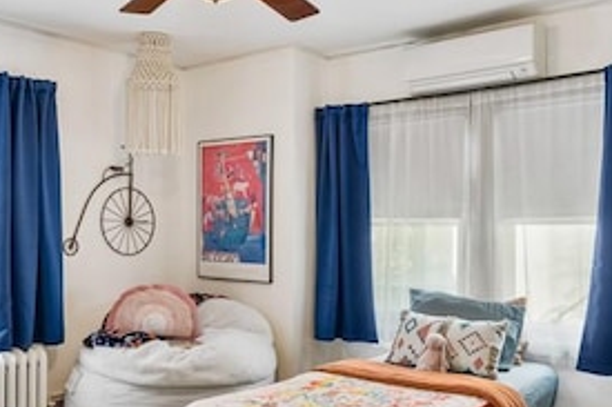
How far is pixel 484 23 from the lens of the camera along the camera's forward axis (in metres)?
4.33

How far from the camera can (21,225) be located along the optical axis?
408cm

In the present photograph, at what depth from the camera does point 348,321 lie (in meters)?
4.72

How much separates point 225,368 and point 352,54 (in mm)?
2481

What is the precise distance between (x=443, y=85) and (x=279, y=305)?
1.91 metres

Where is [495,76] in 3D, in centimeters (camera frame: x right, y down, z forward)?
(113, -75, 414)

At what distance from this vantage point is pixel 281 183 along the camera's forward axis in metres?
4.84

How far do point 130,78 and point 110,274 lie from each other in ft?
4.75

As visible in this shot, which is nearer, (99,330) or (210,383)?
(210,383)

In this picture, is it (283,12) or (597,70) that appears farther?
(597,70)

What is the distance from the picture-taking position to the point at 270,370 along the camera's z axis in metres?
4.30

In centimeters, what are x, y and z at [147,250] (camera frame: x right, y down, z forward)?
(-128, 39, 519)

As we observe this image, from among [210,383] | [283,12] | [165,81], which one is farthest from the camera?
[165,81]

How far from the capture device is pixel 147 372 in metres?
3.84

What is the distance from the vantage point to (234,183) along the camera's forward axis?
5.04 m

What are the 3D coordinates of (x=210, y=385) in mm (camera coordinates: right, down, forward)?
(-592, 1125, 3906)

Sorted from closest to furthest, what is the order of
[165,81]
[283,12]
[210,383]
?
1. [283,12]
2. [210,383]
3. [165,81]

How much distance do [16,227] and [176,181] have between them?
1551mm

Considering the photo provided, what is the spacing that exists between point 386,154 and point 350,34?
851mm

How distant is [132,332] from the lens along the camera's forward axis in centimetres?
442

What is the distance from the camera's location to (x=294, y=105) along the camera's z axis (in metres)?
4.80

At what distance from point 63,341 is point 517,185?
3118mm

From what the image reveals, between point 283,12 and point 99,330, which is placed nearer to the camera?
point 283,12
